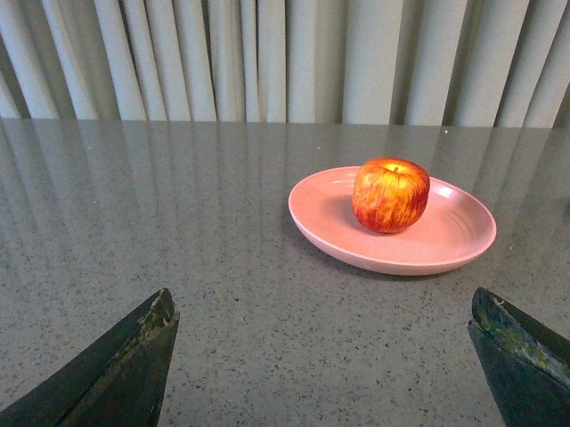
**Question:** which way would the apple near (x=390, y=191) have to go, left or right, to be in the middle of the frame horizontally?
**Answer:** left

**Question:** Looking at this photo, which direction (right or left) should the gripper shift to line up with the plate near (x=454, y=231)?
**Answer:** right

